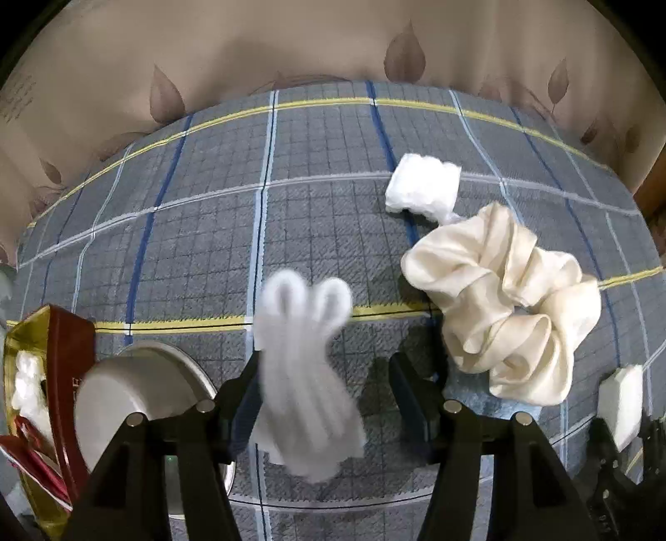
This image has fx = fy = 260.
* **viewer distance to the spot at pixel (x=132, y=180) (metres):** 0.205
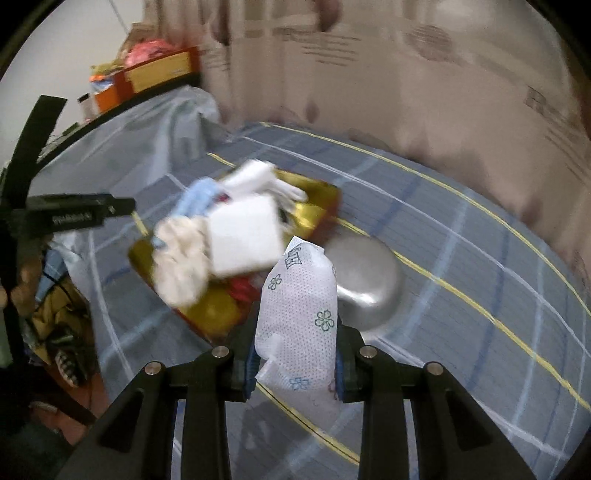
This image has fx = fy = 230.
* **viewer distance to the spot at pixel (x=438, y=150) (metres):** 0.356
